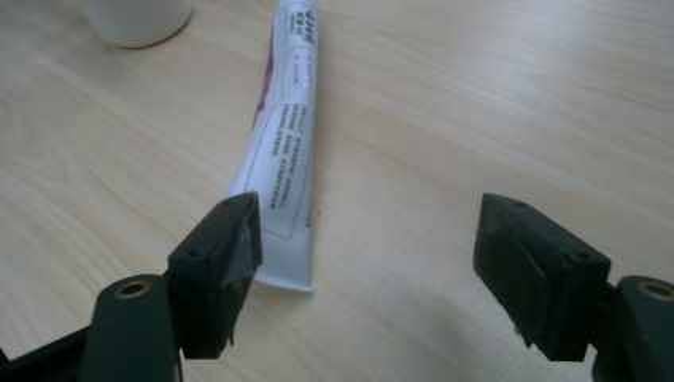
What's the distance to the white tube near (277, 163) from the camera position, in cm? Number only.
14.1
